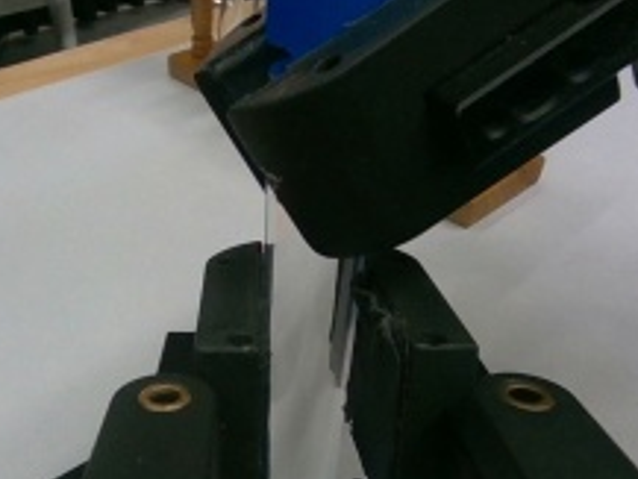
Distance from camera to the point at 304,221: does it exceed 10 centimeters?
No
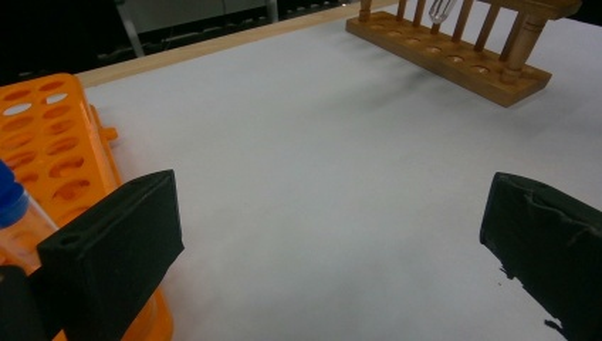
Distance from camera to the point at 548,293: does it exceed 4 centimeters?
Yes
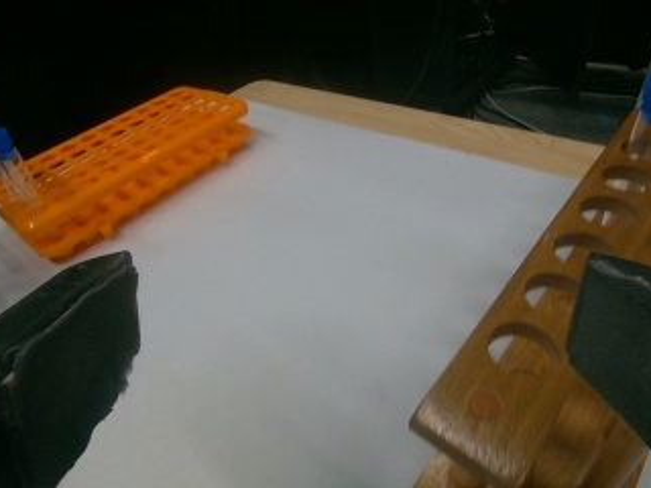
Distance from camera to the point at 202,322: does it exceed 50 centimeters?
No
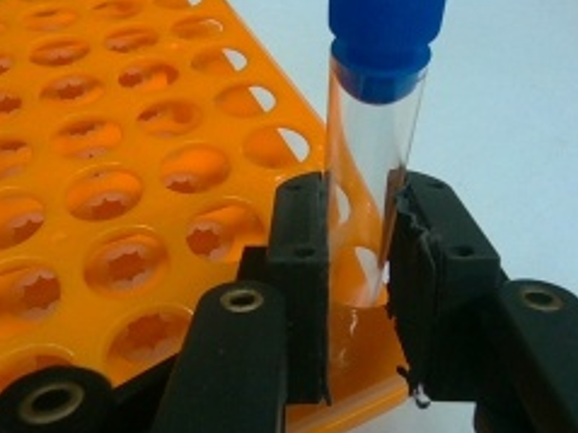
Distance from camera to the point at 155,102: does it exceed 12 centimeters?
Yes
